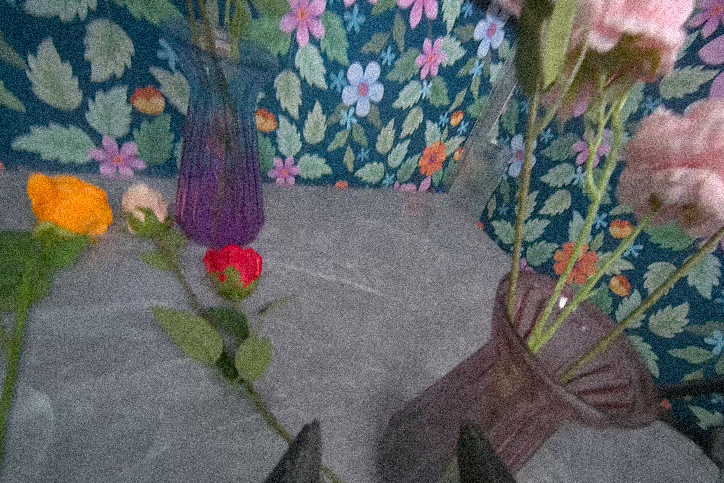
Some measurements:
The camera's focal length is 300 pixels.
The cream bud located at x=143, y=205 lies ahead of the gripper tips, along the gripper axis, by 12 inches.
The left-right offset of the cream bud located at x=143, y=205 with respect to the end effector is 12 inches to the left.
